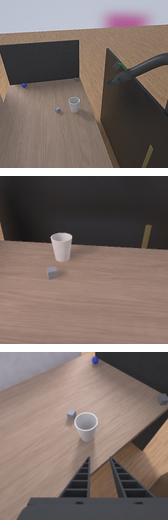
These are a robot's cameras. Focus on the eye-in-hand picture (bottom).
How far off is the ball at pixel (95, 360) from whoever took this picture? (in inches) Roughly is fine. 29 inches
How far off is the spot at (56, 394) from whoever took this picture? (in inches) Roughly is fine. 26 inches
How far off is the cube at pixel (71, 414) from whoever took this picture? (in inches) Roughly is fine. 21 inches
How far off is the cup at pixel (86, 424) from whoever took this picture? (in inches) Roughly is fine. 19 inches
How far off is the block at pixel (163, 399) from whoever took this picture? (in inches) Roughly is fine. 21 inches
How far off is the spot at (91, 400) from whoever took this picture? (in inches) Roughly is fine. 24 inches
